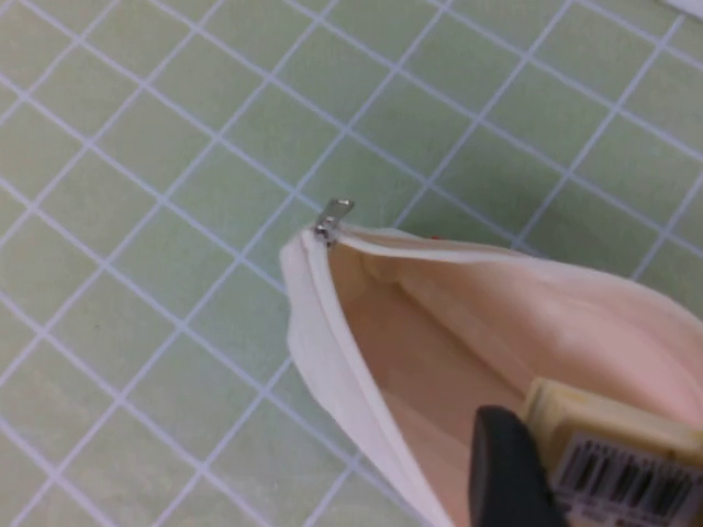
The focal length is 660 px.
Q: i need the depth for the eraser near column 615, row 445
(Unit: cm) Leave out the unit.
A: 11.8
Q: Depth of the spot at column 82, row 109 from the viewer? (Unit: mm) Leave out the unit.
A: 348
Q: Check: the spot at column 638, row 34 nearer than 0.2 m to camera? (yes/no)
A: No.
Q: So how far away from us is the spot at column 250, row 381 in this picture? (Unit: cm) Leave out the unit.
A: 29.8
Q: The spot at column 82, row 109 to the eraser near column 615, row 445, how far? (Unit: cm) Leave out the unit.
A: 31.7
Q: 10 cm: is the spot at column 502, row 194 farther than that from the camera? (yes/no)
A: Yes.
